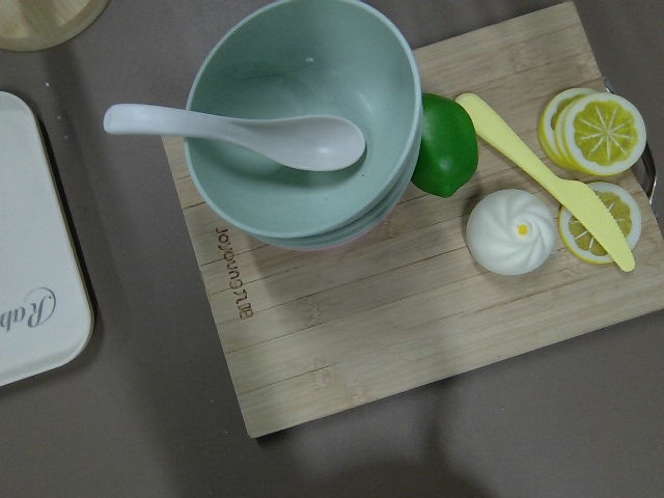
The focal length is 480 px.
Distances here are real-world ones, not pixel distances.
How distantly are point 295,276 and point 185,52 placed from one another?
0.201 meters

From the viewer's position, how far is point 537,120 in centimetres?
36.0

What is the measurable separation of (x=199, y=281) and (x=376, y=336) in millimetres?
141

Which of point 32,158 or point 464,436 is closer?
point 464,436

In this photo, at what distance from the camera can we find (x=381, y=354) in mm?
352

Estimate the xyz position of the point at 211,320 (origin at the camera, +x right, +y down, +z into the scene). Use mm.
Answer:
(-93, 55, 366)

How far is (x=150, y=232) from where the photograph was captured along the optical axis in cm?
37.3

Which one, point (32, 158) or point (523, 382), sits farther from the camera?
point (32, 158)

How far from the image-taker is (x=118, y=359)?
0.366 m

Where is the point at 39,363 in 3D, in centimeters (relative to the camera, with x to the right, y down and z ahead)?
(-22.5, 8.9, 36.7)

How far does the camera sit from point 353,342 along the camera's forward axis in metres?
0.353

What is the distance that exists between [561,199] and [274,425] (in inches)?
10.47

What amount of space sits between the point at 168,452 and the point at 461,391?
22.4 centimetres

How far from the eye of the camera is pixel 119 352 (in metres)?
0.367

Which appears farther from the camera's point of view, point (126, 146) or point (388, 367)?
point (126, 146)

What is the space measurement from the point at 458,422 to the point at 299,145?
23.2cm

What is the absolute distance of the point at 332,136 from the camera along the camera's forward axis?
0.971 feet

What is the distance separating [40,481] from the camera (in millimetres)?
361

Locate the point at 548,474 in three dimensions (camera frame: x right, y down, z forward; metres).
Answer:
(0.158, 0.167, 0.351)

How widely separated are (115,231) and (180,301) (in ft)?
0.246

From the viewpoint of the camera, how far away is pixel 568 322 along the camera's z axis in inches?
13.78
